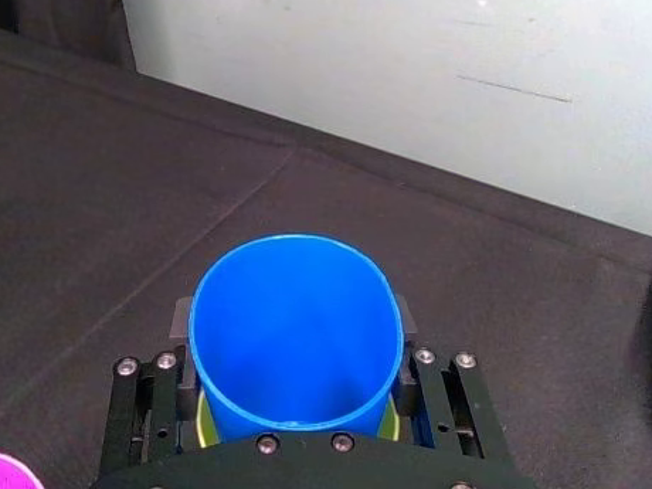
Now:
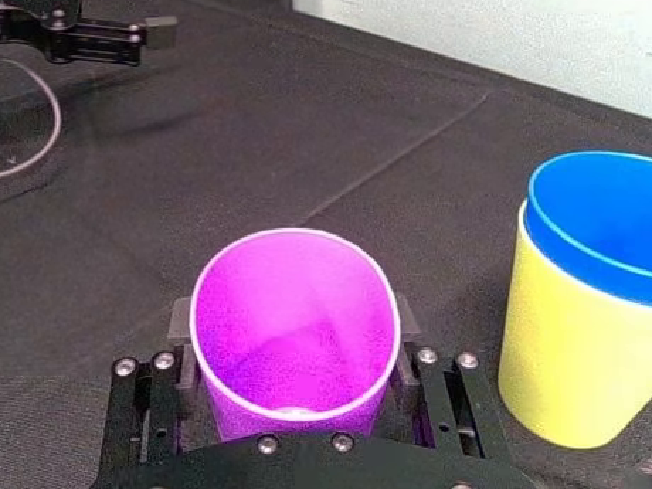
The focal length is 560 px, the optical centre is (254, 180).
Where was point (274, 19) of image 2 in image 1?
[95, 80]
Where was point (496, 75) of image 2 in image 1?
[302, 131]
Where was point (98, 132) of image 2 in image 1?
out of view
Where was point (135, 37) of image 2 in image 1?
out of view
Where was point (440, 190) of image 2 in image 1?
hidden
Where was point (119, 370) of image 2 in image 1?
on the gripper
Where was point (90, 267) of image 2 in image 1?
out of view
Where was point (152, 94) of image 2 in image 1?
out of view
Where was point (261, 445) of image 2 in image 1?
on the gripper
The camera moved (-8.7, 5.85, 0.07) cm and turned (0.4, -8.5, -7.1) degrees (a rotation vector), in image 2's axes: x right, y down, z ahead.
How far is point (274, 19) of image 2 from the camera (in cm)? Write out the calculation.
In image 1: (95, 80)
Lens distortion: small
Without the rotation = (95, 80) rotated by (-0.4, 8.5, 7.1) degrees = (194, 74)
Shift in x = 194 − 274 = -80 px
Pixels from centre = 194 − 254 = -60 px
Depth = (focal length × move right − pixels from centre × move ahead) ÷ shift = (560 × (-8.7) − (-60) × 0.07) ÷ (-80) = (-4872 − (-4.2)) ÷ (-80) = -4867.8 ÷ (-80) = 60.8 cm
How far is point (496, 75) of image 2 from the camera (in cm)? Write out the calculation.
In image 1: (302, 131)
Lens distortion: small
Without the rotation = (302, 131) rotated by (-0.4, 8.5, 7.1) degrees = (393, 145)
Shift in x = 393 − 496 = -103 px
Pixels from centre = 393 − 254 = 139 px
Depth = (focal length × move right − pixels from centre × move ahead) ÷ shift = (560 × (-8.7) − 139 × 0.07) ÷ (-103) = (-4872 − 9.73) ÷ (-103) = -4881.73 ÷ (-103) = 47.4 cm
